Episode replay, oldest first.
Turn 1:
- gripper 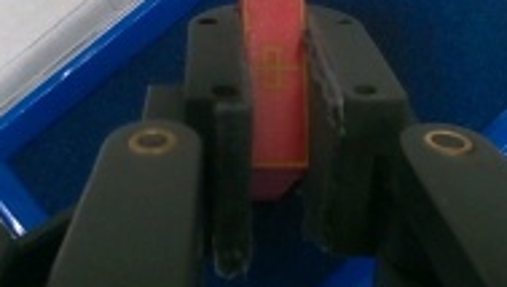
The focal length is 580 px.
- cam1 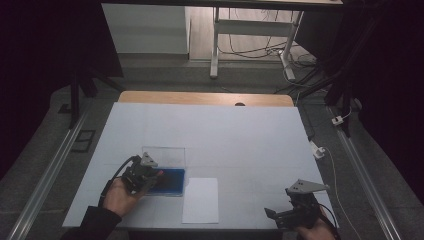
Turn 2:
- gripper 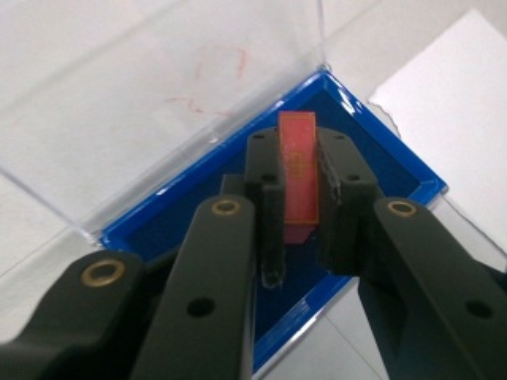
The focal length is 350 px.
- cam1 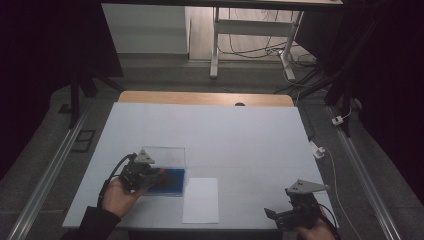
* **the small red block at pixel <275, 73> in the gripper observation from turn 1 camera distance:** 11 centimetres
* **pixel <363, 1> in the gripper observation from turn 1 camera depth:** 14 centimetres
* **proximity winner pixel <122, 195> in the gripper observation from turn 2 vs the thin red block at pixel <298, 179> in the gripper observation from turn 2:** The thin red block at pixel <298, 179> in the gripper observation from turn 2
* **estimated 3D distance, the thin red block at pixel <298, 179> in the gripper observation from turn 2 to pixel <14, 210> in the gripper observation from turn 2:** 14 centimetres
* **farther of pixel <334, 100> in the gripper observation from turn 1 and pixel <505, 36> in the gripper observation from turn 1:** Pixel <505, 36> in the gripper observation from turn 1
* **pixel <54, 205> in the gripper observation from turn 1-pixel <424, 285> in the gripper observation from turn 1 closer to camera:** Pixel <424, 285> in the gripper observation from turn 1
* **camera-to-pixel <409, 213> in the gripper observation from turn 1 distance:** 8 centimetres
